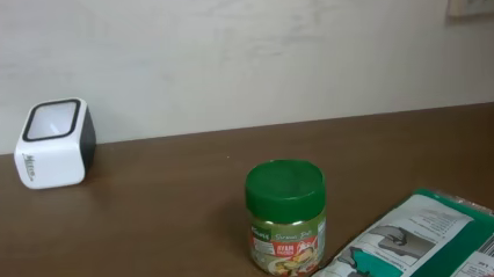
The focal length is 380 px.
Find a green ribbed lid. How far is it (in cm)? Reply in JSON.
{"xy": [285, 182], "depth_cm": 30.1}
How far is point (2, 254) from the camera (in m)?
0.402
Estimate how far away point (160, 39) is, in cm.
55.7
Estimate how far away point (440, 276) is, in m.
0.291
